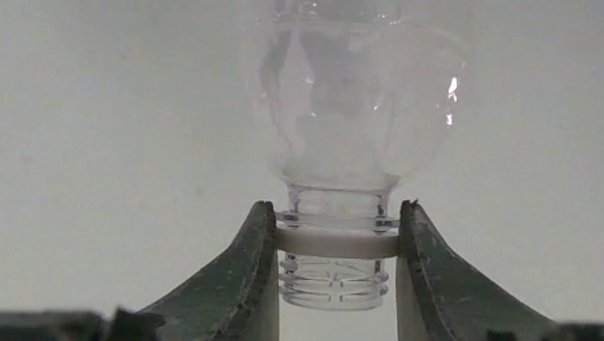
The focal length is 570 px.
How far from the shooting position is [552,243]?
0.646ft

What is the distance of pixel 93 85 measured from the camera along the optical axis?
0.761ft

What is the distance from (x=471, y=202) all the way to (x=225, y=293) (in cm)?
13.4

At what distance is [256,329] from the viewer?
0.08m

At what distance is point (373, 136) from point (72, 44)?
161 mm

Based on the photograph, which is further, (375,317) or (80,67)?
(80,67)

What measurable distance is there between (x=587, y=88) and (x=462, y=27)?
0.05 m

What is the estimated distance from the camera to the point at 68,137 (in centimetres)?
23.2

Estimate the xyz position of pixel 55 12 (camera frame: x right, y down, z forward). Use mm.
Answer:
(-100, -64, 237)

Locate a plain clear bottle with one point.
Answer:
[361,45]

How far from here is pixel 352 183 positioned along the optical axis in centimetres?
12.5

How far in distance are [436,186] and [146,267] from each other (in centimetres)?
11.3

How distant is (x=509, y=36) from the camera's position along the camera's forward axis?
0.670 ft

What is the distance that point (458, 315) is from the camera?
0.257ft

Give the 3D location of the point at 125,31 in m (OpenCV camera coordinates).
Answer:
(-0.070, -0.056, 0.231)

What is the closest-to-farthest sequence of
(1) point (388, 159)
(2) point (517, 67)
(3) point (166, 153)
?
(1) point (388, 159)
(2) point (517, 67)
(3) point (166, 153)

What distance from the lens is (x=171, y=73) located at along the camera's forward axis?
0.23 metres

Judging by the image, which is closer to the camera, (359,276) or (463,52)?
(359,276)
